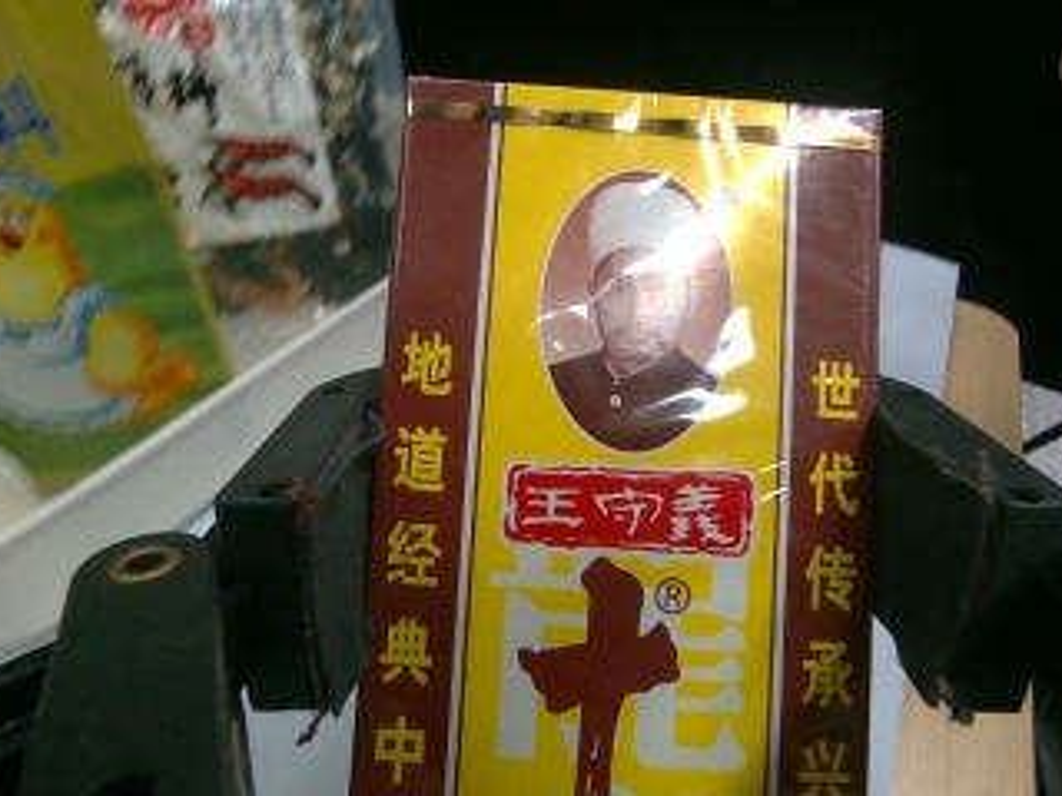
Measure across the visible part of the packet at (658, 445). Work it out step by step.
Physical span ≈ 5.0 cm
Endpoints: (387, 436), (868, 452)
Apparent span = √((868 − 387)² + (452 − 436)²) = 481 px
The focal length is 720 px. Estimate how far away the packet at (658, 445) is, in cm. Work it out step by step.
Depth = focal length × physical span ÷ apparent span = 720 × 5.0 ÷ 481 = 7.5 cm
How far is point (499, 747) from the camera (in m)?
0.070
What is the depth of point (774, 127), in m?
0.079
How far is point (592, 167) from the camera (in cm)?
7.9
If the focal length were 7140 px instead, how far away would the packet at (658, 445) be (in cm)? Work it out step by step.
Depth = focal length × physical span ÷ apparent span = 7140 × 5.0 ÷ 481 = 74.2 cm
